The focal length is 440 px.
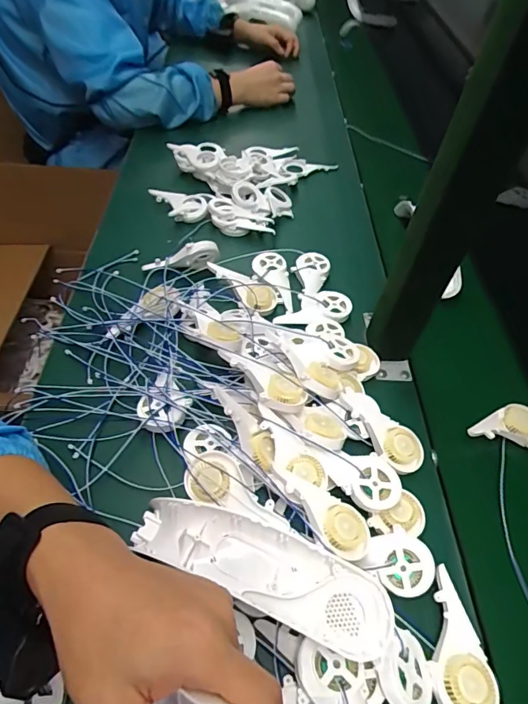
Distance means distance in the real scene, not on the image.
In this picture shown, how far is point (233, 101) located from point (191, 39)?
348 mm

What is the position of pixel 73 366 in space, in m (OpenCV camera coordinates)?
(-0.192, 0.014, 0.450)

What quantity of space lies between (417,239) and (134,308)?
0.29m

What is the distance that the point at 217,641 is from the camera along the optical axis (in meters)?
0.20

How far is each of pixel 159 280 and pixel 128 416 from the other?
0.17 meters

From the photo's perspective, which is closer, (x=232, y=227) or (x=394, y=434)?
(x=394, y=434)

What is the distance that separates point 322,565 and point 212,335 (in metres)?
0.22

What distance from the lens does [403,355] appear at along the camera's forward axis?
0.50m

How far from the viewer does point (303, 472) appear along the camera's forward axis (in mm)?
367

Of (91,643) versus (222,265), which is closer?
(91,643)

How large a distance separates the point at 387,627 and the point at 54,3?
0.84m

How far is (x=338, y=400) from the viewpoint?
422 millimetres

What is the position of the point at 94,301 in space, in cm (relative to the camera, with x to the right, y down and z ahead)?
(-19.1, -5.7, 50.1)

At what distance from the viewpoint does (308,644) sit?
29.2 cm

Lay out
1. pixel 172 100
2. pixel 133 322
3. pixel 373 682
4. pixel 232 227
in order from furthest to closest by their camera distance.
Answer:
pixel 172 100
pixel 232 227
pixel 133 322
pixel 373 682

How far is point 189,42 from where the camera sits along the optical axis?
1.05 metres

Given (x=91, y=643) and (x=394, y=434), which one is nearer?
(x=91, y=643)

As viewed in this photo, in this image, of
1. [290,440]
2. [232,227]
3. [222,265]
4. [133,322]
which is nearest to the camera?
[290,440]

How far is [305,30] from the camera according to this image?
1.19 m

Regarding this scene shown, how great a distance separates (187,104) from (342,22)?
0.99 m

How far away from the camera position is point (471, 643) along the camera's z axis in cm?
31.8

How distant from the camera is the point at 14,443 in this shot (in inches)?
12.86

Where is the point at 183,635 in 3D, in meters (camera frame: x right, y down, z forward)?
(-0.036, 0.128, 0.201)
